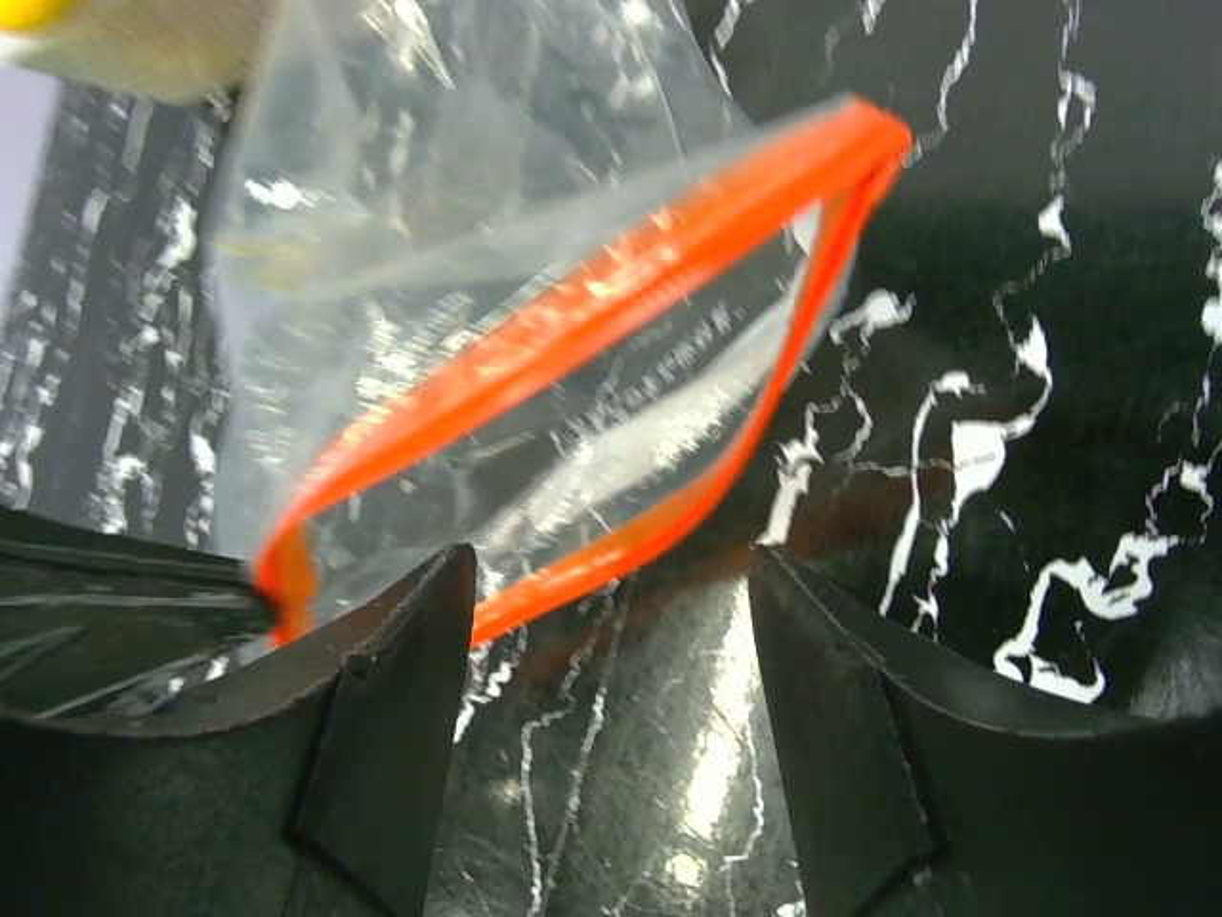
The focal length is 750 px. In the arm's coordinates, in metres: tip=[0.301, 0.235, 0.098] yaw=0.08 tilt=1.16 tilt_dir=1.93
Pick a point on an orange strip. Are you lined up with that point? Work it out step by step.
Orange strip: at (447, 400)
Where the gripper would land if lowered straight down: (769, 582)
Gap right in the picture ≈ -0.008 m
Gap up in the picture ≈ 0.026 m
Picture right, in the arm's axes = (cos(yaw), sin(yaw)) = (cos(0.08), sin(0.08)) = (0.997, 0.080)
Picture up, in the arm's axes = (-sin(yaw), cos(yaw)) = (-0.080, 0.997)
Move = gap right * picture right + gap up * picture up = -0.008 * (0.997, 0.080) + 0.026 * (-0.080, 0.997) = (-0.010, 0.025) m
New position = tip + move = (0.301, 0.235) + (-0.010, 0.025) = (0.291, 0.260) m
Length of the move = sqrt((-0.010)^2 + 0.025^2) = 0.027 m
Lined up (within 0.02 m)? 0.027 >= 0.02, so no
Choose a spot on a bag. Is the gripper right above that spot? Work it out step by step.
Bag: at (447, 195)
Where the gripper would land if lowered straight down: (769, 582)
Gap right in the picture ≈ -0.127 m
Gap up in the picture ≈ 0.164 m
Picture right, in the arm's axes = (cos(yaw), sin(yaw)) = (cos(0.08), sin(0.08)) = (0.997, 0.080)
Picture up, in the arm's axes = (-sin(yaw), cos(yaw)) = (-0.080, 0.997)
Move = gap right * picture right + gap up * picture up = -0.127 * (0.997, 0.080) + 0.164 * (-0.080, 0.997) = (-0.140, 0.153) m
New position = tip + move = (0.301, 0.235) + (-0.140, 0.153) = (0.161, 0.388) m
Length of the move = sqrt((-0.140)^2 + 0.153^2) = 0.207 m
Lined up (within 0.02 m)? 0.207 >= 0.02, so no
